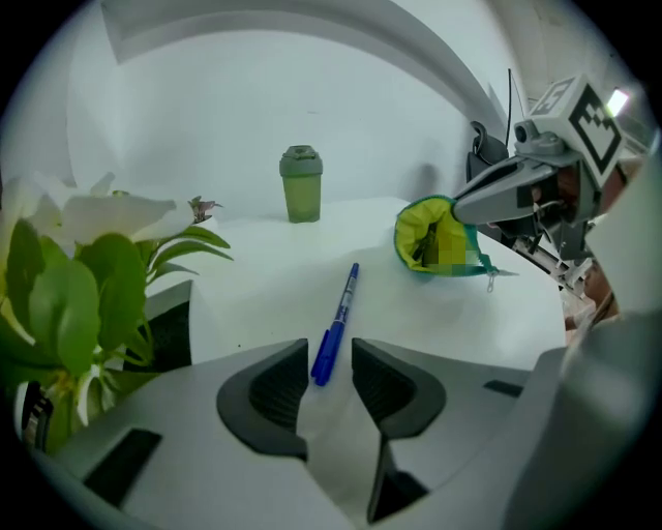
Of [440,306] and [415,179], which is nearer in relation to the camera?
[440,306]

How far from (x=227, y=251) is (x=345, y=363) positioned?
251 mm

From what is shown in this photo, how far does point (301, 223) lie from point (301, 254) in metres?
0.128

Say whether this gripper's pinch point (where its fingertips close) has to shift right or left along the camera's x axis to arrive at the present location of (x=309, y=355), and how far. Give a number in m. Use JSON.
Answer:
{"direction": "left", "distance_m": 0.024}

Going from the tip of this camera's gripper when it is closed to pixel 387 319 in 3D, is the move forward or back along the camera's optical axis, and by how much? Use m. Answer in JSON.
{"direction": "forward", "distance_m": 0.028}

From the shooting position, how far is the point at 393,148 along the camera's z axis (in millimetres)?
548

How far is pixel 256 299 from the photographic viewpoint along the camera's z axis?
0.156 meters

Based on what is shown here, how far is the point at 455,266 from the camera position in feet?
0.473

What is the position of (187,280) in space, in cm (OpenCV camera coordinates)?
(-20.5, 2.4, 17.7)

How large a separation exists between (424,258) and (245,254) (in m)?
0.254

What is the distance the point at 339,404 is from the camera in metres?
0.082

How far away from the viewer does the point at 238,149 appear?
33.9 centimetres

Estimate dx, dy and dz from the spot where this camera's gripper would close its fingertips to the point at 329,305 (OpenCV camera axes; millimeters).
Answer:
(-9, -11, 42)

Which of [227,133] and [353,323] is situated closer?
[353,323]

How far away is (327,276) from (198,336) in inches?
6.00

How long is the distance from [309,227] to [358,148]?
0.416m

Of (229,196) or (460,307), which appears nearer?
(460,307)

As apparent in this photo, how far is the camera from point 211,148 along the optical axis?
0.302 m

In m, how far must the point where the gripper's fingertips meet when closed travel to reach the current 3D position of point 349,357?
0.021

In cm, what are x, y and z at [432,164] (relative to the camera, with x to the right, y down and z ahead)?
(56.9, -55.4, 69.2)

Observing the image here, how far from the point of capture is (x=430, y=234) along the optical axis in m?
0.161

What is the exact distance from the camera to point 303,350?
3.48 inches

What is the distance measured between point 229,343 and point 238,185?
44.7 cm

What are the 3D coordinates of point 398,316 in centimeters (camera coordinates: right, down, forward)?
(6.6, 5.1, 14.0)

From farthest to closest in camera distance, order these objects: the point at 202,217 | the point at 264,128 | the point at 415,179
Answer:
1. the point at 415,179
2. the point at 264,128
3. the point at 202,217

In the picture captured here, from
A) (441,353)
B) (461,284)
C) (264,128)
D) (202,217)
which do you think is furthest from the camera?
(264,128)

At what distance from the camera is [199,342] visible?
109mm
